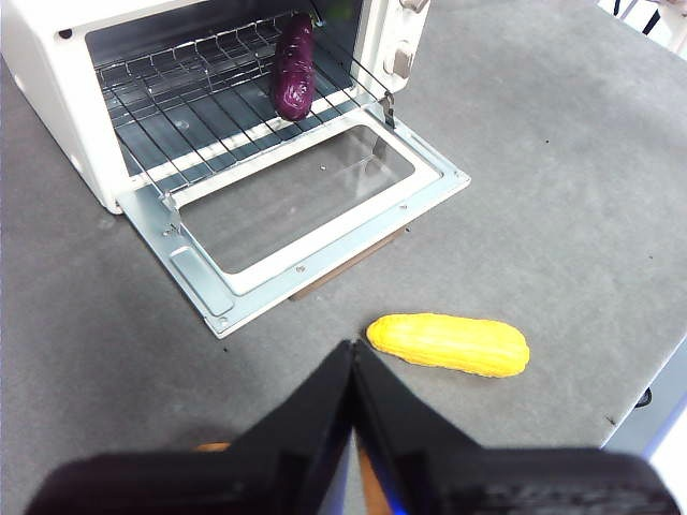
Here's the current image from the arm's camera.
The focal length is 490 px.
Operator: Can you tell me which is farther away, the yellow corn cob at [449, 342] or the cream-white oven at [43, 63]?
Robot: yellow corn cob
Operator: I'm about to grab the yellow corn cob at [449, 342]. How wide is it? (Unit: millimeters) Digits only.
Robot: 43
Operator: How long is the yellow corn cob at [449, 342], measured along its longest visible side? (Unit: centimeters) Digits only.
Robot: 13.8
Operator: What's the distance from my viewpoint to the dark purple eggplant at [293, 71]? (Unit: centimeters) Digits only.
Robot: 47.6
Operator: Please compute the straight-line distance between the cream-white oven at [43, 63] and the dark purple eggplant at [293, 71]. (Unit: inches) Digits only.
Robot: 8.7
